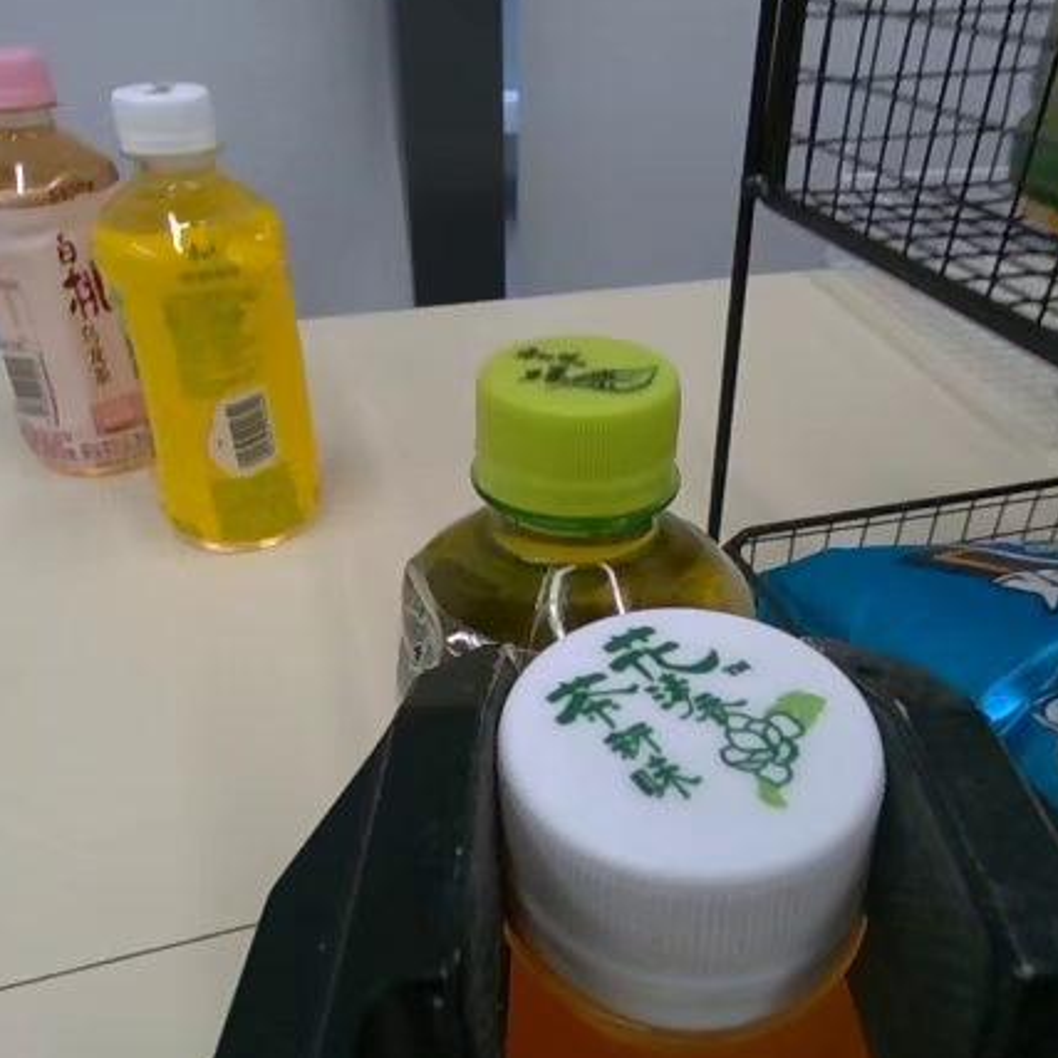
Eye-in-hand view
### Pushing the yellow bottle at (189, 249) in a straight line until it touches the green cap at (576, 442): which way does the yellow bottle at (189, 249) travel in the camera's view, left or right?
Right

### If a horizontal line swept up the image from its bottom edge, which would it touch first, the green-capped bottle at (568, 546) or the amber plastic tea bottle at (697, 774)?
The amber plastic tea bottle

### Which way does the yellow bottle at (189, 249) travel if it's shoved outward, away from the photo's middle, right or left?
Left

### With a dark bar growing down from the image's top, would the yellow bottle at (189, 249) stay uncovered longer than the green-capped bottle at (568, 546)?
No

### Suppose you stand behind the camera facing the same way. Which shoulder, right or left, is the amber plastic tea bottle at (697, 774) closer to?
Right

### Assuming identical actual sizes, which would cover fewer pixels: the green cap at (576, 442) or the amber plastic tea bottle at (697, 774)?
The green cap

